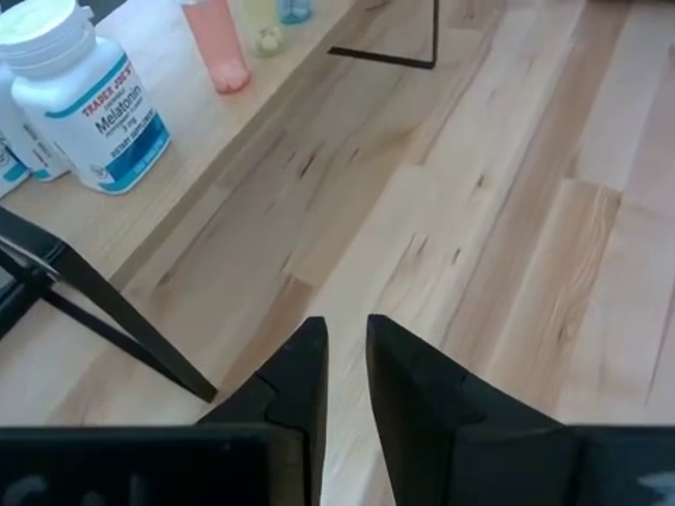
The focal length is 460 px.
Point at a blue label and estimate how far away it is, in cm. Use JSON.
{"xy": [137, 159], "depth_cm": 23.9}
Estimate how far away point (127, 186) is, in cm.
23.9
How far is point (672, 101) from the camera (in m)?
0.397
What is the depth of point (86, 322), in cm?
38.1
